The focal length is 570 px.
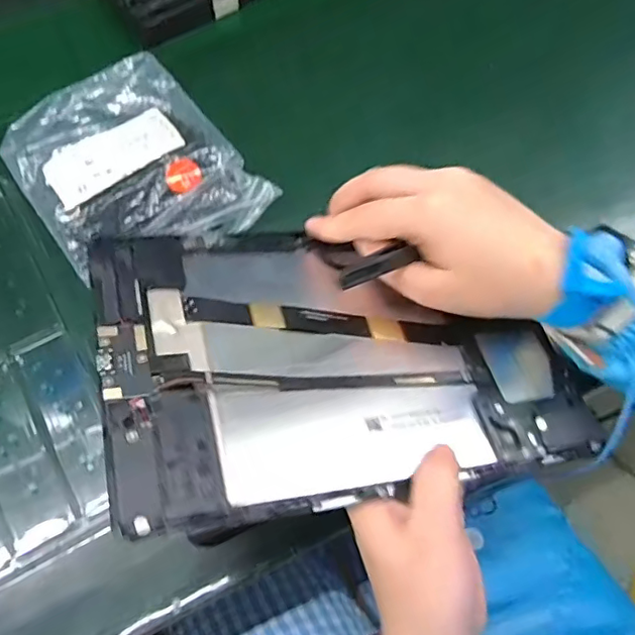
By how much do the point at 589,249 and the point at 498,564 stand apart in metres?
0.321

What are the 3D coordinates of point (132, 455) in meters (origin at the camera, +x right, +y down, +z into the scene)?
(-0.072, 0.054, 0.217)

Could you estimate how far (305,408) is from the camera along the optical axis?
25.9 centimetres

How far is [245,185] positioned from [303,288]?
147mm

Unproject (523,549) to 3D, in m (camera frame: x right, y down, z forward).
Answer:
(0.177, 0.201, 0.498)

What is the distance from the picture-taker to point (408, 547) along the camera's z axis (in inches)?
9.21

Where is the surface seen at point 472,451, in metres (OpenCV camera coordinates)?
(0.072, 0.063, 0.268)

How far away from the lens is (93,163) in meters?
0.406

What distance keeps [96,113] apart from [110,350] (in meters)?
0.249

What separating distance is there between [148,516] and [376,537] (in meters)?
0.098

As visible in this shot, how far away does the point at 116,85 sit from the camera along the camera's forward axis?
0.427 m

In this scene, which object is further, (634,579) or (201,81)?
(634,579)

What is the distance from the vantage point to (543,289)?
10.95 inches

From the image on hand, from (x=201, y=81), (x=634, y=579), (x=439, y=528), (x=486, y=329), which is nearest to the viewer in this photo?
(x=439, y=528)

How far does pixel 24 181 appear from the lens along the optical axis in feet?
1.349

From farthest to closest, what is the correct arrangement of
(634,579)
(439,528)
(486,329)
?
(634,579) → (486,329) → (439,528)

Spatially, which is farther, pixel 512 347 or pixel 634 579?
pixel 634 579

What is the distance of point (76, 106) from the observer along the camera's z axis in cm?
41.5

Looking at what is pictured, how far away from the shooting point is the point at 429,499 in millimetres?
234

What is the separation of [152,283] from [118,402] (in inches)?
2.56

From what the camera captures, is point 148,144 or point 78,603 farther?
point 148,144

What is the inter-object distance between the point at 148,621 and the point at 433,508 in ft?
0.647

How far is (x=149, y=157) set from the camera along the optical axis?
1.360ft
